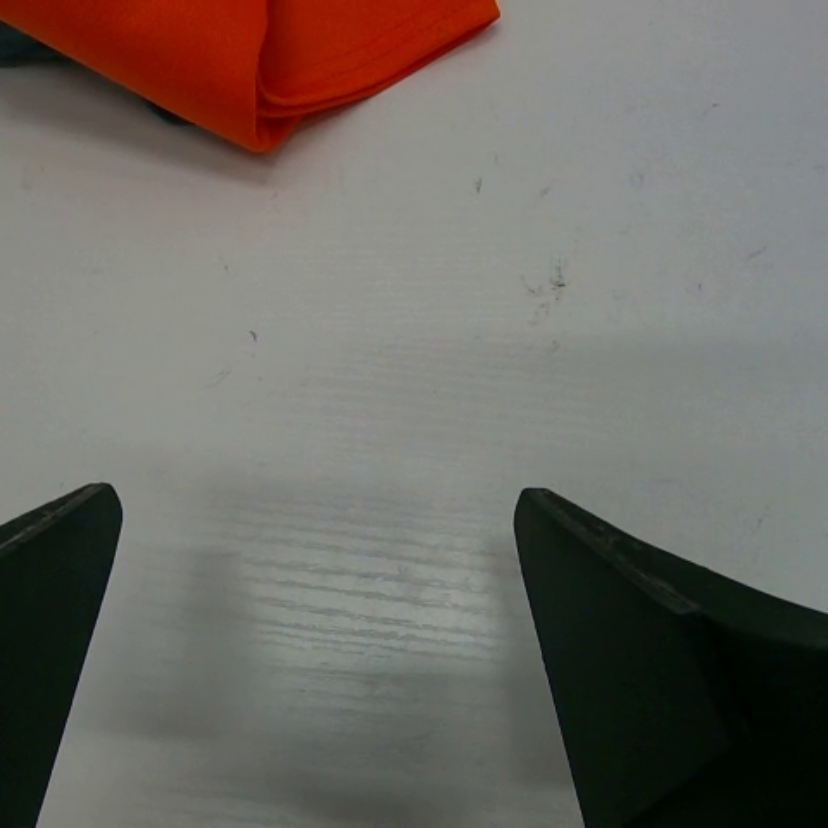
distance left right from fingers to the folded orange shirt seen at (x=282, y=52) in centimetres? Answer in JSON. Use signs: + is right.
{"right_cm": -1.5}
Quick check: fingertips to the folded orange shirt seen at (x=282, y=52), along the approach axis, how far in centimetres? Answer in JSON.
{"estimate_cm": 15.1}
